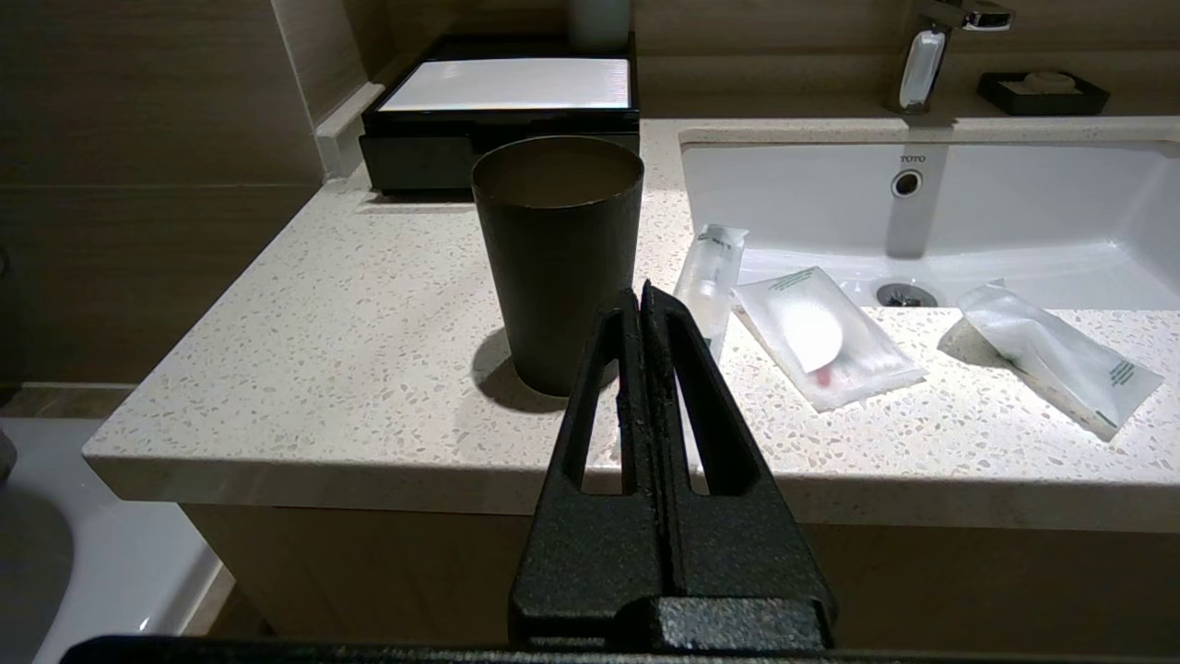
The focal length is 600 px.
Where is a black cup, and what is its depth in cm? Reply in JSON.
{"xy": [560, 257], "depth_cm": 26.3}
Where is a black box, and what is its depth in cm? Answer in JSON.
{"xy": [503, 100], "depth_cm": 49.5}
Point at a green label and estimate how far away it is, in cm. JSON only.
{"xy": [721, 239], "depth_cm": 43.1}
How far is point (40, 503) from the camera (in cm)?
55.2
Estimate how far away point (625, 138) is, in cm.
47.9
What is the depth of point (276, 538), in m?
0.36
